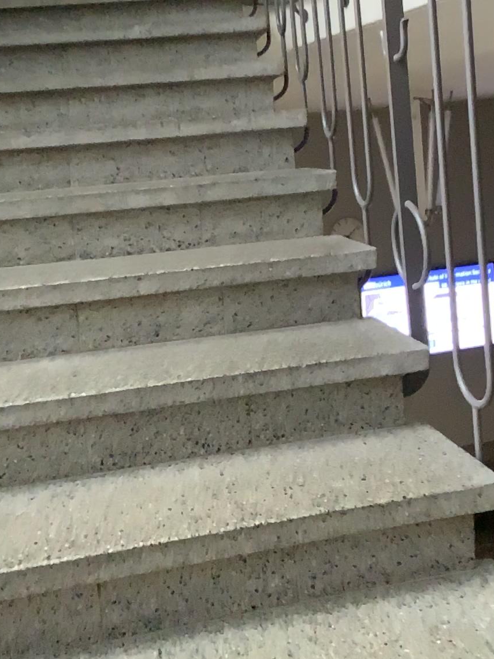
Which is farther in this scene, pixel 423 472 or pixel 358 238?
pixel 358 238

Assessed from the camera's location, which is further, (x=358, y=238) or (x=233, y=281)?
(x=358, y=238)

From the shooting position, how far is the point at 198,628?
1.44 metres

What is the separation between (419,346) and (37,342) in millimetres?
780

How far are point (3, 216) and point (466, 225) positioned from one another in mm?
1125

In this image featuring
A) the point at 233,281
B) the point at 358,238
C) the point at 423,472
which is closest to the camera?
the point at 423,472

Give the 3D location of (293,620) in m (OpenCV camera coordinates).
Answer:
(0.07, 0.44, 1.44)

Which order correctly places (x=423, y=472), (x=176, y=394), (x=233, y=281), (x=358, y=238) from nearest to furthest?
(x=423, y=472)
(x=176, y=394)
(x=233, y=281)
(x=358, y=238)

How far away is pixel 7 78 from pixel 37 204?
2.49ft

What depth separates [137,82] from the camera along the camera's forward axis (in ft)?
9.05

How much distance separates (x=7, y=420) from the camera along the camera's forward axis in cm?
165

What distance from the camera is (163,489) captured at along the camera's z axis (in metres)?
1.59

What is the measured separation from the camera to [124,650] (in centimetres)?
140

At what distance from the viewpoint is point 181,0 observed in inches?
123

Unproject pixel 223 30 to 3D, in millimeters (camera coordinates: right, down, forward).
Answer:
(-75, -970, 2955)

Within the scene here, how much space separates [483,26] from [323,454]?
4.96ft

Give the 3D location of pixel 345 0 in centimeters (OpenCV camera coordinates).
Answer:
(22, -72, 199)

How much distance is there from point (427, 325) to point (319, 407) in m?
0.26

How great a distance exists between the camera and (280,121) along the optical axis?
254 centimetres

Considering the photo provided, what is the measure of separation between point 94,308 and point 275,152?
779 millimetres

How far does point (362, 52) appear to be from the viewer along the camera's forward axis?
2033mm

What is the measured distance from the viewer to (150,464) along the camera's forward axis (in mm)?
1704

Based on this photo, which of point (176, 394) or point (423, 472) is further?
point (176, 394)
